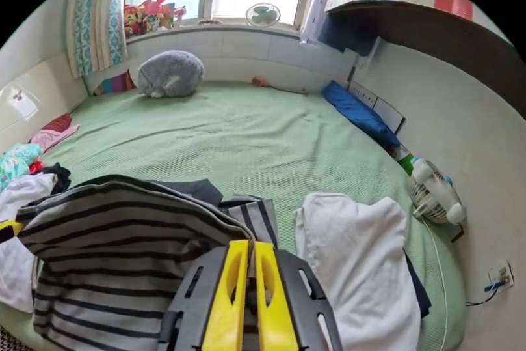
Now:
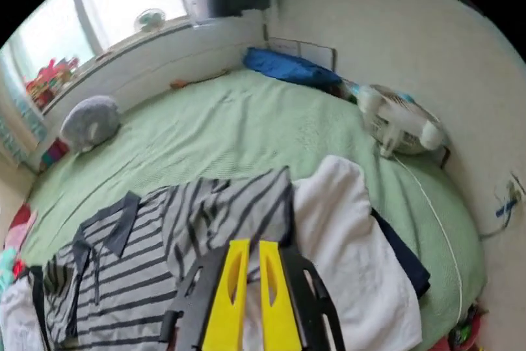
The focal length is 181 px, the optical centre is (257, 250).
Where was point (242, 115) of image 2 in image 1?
[317, 137]
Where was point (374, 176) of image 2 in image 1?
[406, 226]
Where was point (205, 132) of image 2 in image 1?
[284, 135]
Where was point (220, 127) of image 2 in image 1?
[298, 138]
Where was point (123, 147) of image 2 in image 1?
[199, 110]
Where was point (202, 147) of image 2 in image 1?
[282, 145]
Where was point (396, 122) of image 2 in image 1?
[435, 194]
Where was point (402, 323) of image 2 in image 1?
[407, 331]
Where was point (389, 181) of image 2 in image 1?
[415, 234]
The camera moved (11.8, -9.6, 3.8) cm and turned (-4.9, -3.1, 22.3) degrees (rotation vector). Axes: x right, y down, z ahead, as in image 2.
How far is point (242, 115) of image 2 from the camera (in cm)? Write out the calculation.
Same point in image 1: (317, 137)
Lens distortion: too large to triangulate
Depth ≈ 49.5 cm
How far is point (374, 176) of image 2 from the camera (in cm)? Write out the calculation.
Same point in image 1: (406, 226)
Lens distortion: too large to triangulate
Depth ≈ 32.2 cm
